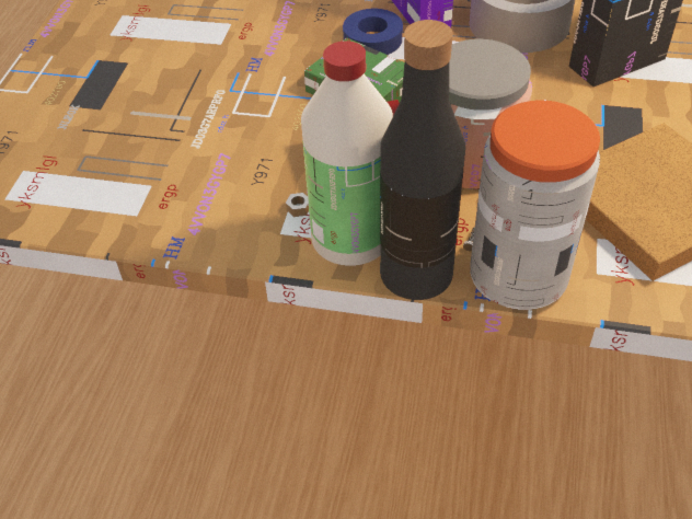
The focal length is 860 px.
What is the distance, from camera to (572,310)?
2.237 ft

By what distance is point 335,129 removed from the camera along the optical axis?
0.617 m

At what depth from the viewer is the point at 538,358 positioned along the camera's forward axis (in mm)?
1372

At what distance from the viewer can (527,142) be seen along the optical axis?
0.585 m

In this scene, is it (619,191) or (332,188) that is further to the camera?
(619,191)

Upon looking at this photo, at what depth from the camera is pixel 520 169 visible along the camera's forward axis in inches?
22.69

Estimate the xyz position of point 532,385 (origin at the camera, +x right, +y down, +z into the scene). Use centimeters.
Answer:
(28.8, 19.6, 133.9)

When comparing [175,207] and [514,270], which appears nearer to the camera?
[514,270]

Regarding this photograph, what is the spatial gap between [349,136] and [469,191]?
0.191 m

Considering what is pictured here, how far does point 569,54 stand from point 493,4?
0.317 feet

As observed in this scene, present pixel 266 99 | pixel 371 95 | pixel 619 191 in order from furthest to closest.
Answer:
pixel 266 99 > pixel 619 191 > pixel 371 95

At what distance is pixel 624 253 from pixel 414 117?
250mm

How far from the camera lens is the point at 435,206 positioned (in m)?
0.613

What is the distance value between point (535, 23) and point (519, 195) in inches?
14.10

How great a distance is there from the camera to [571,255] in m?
0.647

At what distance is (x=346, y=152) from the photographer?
624 mm

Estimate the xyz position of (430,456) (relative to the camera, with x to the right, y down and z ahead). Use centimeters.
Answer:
(12.4, 28.8, 126.4)
